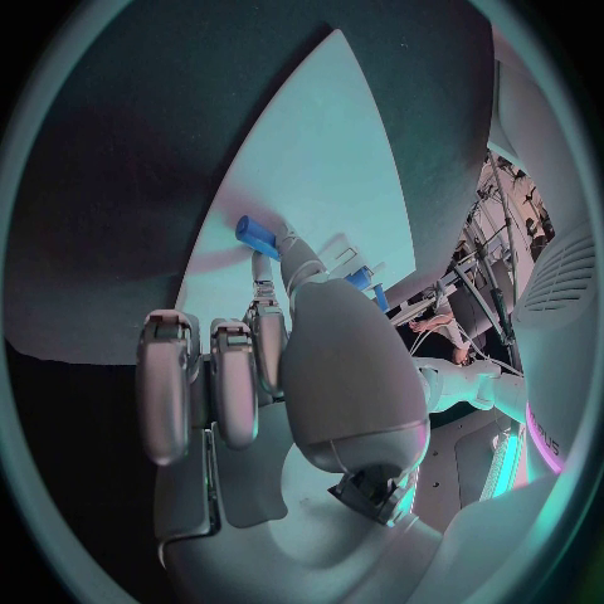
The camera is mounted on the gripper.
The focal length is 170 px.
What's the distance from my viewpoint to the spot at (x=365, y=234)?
16.6 cm
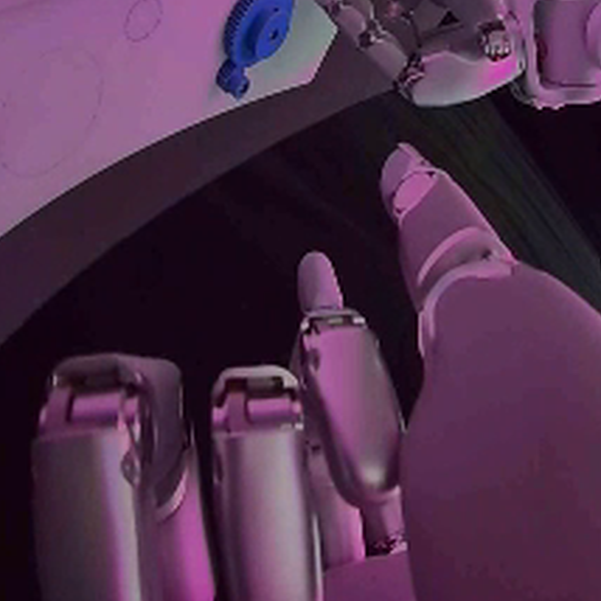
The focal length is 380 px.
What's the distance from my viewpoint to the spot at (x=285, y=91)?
43.2 cm
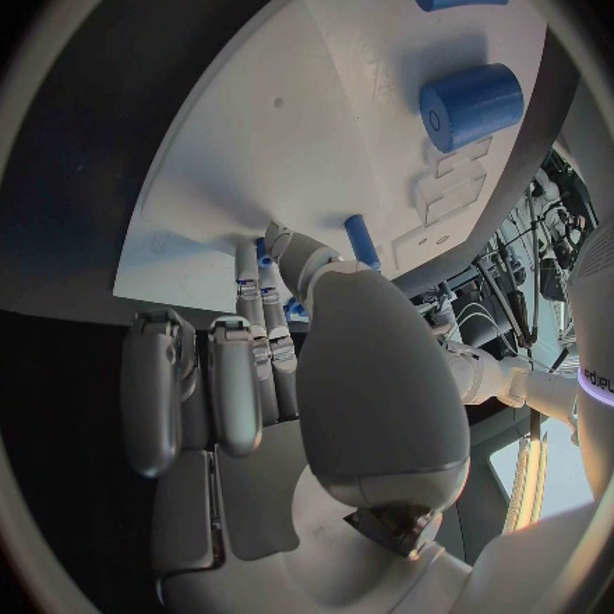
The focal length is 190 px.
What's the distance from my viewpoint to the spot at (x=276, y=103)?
6.7 cm
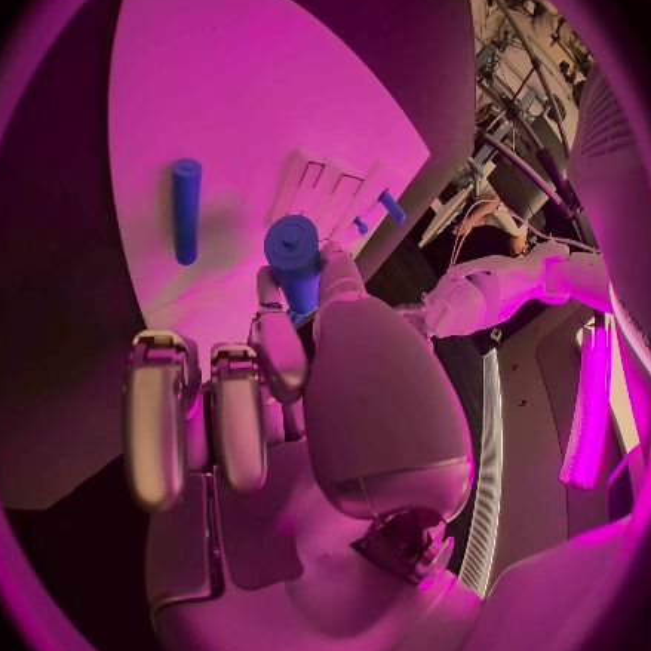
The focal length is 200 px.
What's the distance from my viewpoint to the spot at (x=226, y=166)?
9.1 cm
